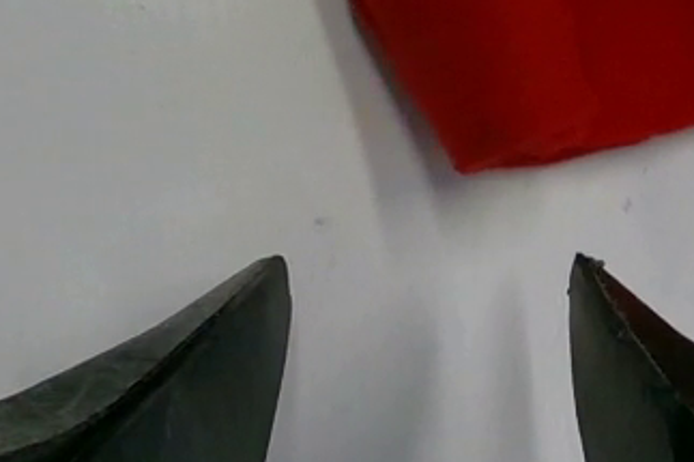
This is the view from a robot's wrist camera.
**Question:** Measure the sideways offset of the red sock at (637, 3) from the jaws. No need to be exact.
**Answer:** Right: 5 cm.

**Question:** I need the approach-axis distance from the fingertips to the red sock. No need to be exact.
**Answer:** Roughly 8 cm.

